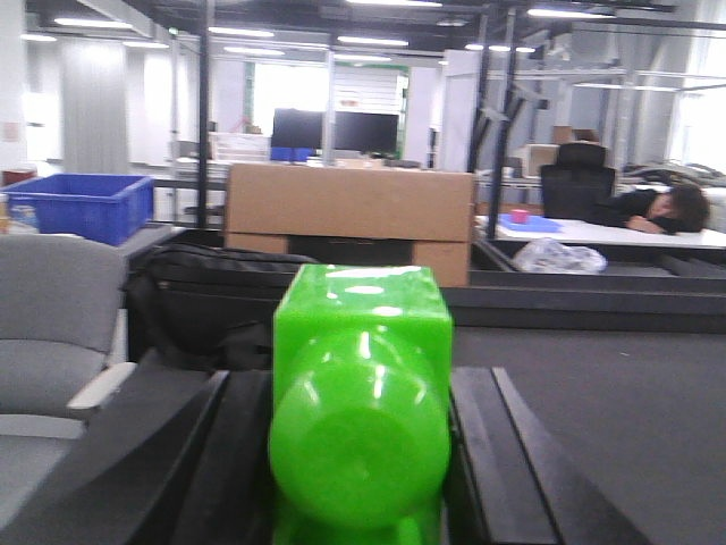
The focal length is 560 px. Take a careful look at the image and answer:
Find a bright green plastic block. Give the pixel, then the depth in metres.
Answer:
[361, 449], 0.082 metres

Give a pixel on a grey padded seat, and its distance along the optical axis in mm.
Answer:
(57, 329), 1262 mm

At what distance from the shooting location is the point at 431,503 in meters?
0.086

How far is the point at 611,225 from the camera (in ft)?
8.223

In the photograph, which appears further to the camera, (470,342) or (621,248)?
(621,248)

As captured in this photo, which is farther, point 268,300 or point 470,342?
point 470,342

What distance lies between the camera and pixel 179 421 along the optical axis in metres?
0.092

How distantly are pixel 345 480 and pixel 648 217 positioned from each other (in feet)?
9.170

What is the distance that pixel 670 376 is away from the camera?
86.9 centimetres

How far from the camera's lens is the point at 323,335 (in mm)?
95

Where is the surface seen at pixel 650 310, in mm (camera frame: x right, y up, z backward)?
(567, -116, -1045)

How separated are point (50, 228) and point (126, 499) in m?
1.684

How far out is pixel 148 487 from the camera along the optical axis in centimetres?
7.3

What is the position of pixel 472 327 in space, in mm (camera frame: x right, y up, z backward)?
(239, -150, -1056)

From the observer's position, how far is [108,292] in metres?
1.256

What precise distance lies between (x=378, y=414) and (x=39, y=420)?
4.812 ft

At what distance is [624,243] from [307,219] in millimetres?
1533

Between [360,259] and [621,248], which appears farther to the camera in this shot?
[621,248]

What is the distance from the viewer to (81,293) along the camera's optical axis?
1259 millimetres

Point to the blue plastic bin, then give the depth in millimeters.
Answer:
[79, 204], 1545 millimeters
